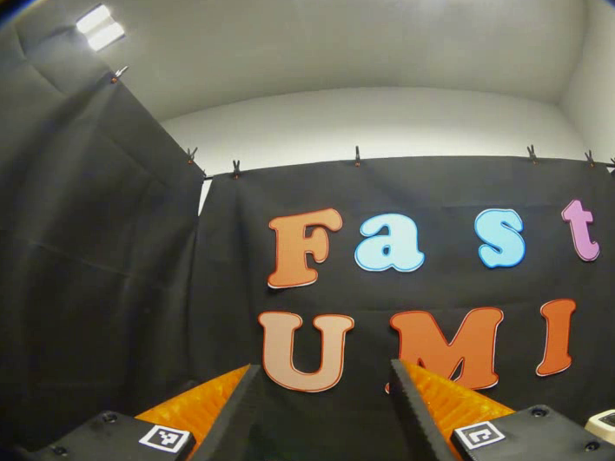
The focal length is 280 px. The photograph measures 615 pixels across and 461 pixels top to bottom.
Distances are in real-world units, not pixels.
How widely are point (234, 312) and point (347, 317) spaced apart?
0.372 m

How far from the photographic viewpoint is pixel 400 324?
696mm

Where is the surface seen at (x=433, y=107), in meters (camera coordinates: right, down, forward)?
(0.900, -1.020, 1.675)

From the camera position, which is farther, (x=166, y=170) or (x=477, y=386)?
(x=166, y=170)

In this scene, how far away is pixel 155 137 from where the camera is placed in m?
0.830

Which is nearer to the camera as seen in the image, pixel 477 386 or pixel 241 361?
pixel 477 386

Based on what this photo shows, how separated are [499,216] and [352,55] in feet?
5.518

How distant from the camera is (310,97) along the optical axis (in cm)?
195.5

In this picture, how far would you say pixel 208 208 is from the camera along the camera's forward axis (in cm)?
106.2

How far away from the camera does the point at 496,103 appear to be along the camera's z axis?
1591 mm

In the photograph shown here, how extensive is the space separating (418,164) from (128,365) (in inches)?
45.97

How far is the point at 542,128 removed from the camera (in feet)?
4.619

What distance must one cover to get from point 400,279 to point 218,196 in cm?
78.0

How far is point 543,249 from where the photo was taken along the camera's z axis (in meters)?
0.640

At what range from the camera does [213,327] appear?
0.841 m

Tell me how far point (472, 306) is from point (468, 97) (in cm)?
191.6

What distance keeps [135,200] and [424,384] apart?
86.2 cm

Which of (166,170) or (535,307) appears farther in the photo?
(166,170)

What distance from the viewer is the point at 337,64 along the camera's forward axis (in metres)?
1.727

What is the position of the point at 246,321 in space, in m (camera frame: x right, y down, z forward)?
(-0.203, 0.337, 0.849)

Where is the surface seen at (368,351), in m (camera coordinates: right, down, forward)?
(0.169, 0.385, 0.699)
